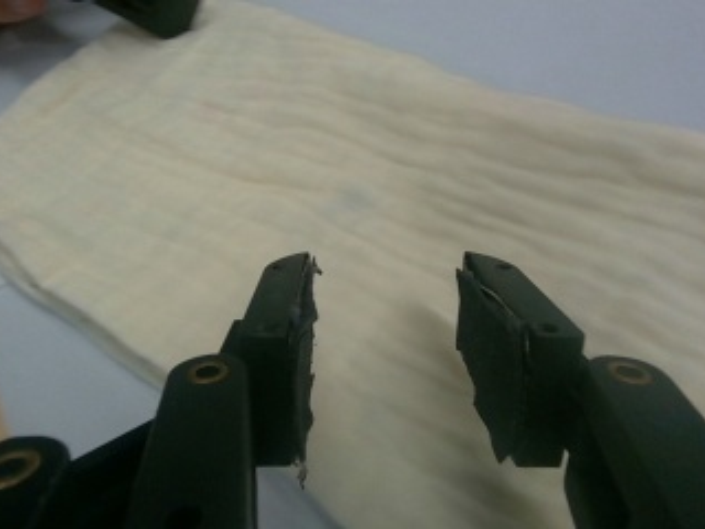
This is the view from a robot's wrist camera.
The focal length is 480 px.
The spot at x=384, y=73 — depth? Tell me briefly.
Depth: 189 mm.
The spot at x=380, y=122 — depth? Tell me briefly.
Depth: 176 mm.
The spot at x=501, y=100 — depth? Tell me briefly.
Depth: 173 mm.
